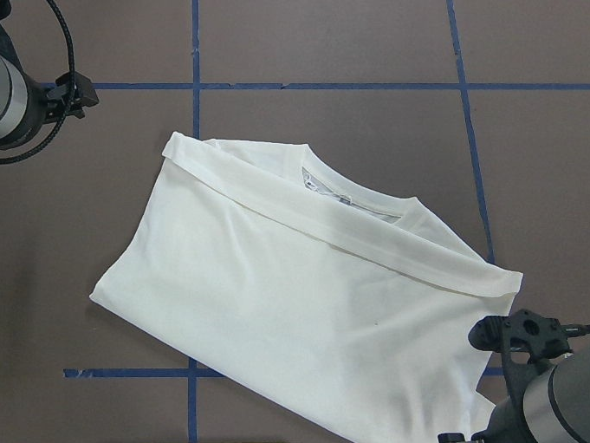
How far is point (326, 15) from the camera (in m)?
0.943
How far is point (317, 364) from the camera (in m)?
0.745
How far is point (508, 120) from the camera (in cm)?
88.9
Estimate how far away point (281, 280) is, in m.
0.791
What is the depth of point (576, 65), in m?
0.926
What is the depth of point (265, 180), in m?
0.831
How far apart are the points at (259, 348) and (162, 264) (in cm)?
15.9
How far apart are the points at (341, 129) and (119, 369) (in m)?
0.450
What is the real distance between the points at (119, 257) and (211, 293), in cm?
13.3
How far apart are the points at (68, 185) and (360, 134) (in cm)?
42.2
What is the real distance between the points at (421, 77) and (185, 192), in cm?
39.7
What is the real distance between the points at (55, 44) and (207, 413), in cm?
57.1
